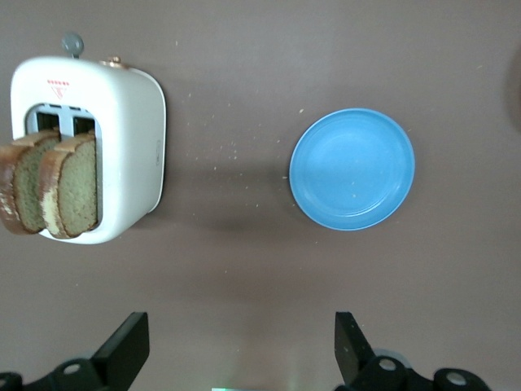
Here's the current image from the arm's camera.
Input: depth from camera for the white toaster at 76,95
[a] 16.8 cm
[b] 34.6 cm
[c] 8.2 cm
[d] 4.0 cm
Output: [b]
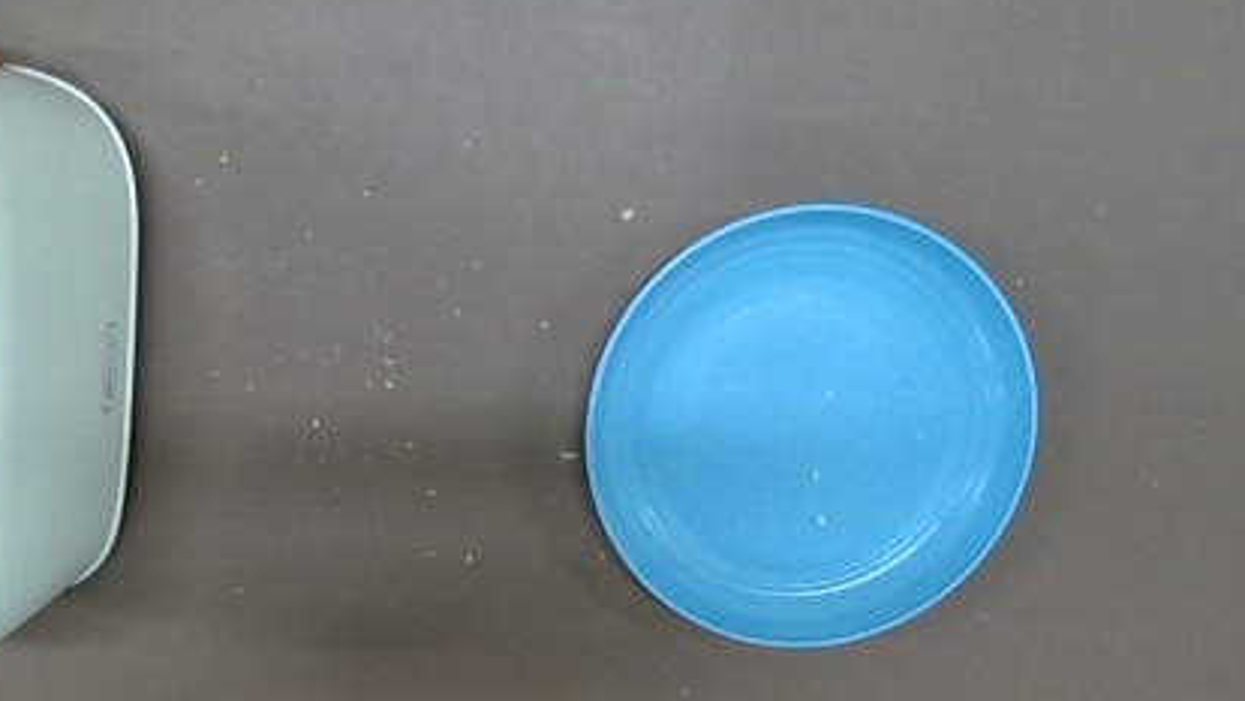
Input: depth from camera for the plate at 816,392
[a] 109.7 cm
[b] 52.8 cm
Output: [b]
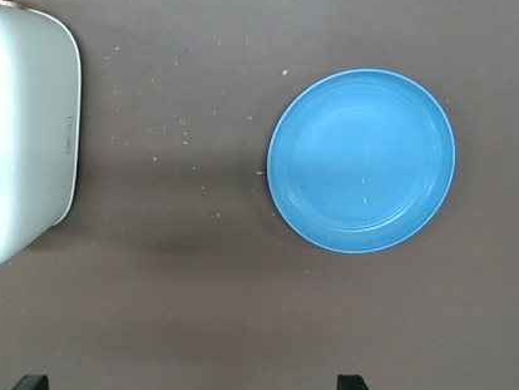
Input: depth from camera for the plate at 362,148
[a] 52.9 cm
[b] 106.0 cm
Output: [a]
